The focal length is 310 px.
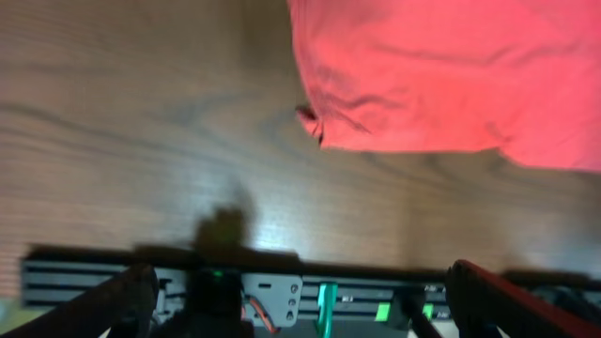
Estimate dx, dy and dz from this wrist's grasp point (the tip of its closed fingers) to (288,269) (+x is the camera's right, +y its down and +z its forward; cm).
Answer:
(-1.7, 9.1, 28.2)

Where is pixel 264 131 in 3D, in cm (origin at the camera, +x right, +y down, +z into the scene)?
(-4.3, -4.2, 34.0)

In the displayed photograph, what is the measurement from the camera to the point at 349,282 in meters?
0.38

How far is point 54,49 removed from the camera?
0.29 m

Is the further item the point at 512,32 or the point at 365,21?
the point at 512,32

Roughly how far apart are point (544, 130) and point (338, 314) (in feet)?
1.18

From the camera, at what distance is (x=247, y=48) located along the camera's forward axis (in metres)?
0.32

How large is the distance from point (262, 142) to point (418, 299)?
0.932ft

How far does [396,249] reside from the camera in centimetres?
40.1

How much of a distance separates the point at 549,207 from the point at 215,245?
0.46 metres

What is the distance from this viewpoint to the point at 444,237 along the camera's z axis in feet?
1.34

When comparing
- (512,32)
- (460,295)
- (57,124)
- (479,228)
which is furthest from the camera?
(479,228)

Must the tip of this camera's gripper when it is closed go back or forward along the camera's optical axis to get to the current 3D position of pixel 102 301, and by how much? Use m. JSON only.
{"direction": "back", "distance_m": 0.026}

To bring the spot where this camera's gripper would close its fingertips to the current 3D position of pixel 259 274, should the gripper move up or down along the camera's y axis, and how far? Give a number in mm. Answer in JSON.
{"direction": "down", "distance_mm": 86}

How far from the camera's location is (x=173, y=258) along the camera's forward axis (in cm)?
35.6

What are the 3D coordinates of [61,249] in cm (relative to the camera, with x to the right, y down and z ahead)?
(-26.7, 8.8, 33.3)

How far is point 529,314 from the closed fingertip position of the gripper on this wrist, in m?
0.06

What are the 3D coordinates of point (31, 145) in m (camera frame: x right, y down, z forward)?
(-0.275, -0.024, 0.306)

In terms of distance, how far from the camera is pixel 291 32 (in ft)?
1.05

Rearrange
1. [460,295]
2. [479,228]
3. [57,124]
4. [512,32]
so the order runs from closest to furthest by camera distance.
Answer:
[460,295] < [57,124] < [512,32] < [479,228]

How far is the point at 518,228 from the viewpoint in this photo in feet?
1.40

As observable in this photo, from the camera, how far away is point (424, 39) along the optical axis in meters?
0.34

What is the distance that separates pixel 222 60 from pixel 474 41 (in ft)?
0.95

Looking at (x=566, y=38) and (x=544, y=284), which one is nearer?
(x=566, y=38)

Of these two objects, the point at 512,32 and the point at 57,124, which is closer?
the point at 57,124

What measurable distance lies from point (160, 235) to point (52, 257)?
4.38 inches

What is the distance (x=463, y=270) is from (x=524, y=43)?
0.40 metres
